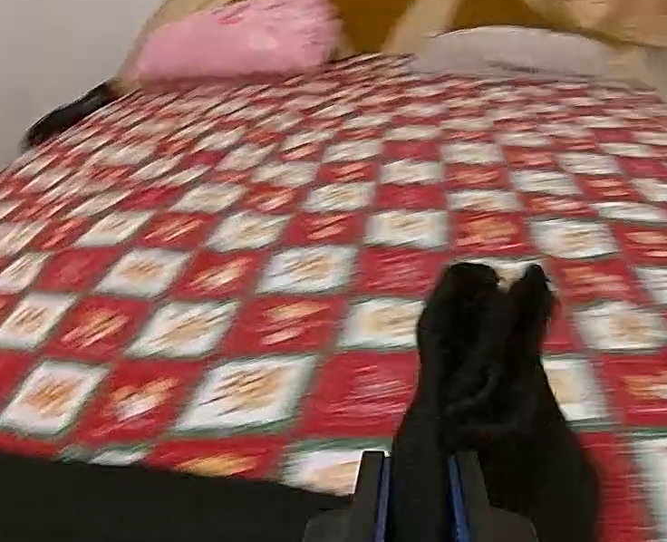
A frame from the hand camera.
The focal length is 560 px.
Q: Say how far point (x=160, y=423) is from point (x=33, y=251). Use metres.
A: Around 0.429 metres
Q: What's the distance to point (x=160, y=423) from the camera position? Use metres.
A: Around 0.363 metres
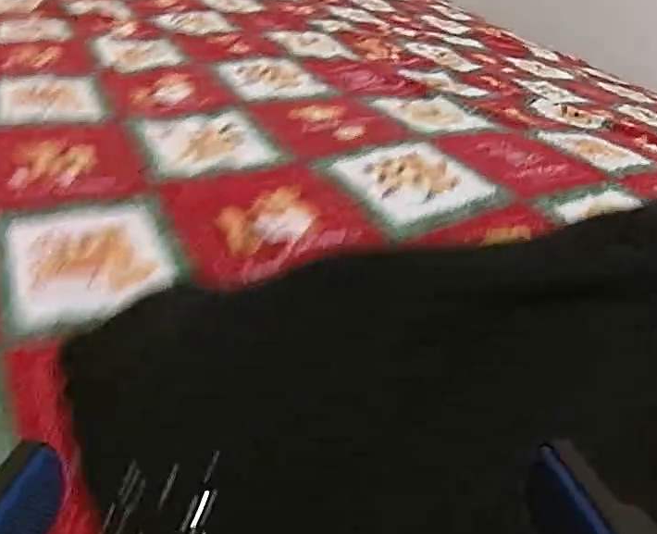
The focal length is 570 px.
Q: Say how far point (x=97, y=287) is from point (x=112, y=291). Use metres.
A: Around 0.007 metres
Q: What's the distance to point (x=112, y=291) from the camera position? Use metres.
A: Around 0.230 metres
